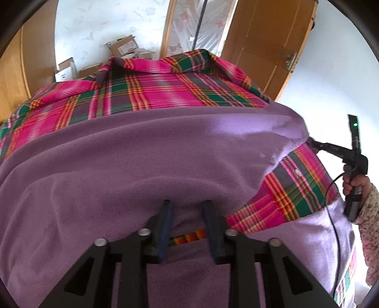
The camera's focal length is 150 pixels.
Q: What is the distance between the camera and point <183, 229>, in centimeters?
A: 12 cm
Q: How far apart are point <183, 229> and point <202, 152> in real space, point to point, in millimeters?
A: 81 mm
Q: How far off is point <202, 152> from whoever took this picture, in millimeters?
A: 154 mm
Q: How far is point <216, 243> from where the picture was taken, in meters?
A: 0.07 m
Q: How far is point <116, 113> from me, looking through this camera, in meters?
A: 0.19 m
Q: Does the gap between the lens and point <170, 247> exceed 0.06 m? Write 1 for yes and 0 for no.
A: 1
